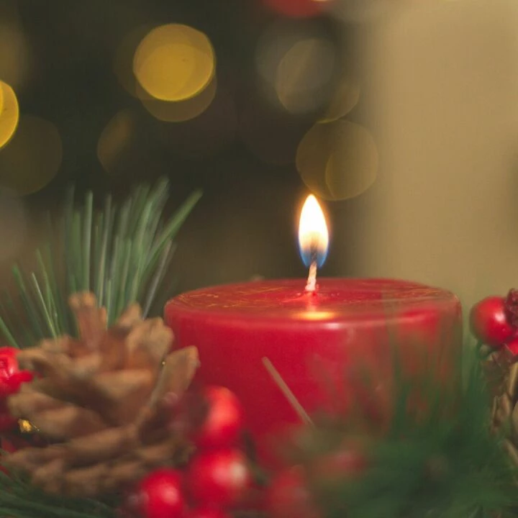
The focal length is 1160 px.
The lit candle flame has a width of 0.8 centimeters.
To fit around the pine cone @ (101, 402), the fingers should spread 4.1 centimeters.
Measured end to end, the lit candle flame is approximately 2.6 centimeters.
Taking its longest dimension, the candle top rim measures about 7.0 centimeters.
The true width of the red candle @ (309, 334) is 6.3 centimeters.
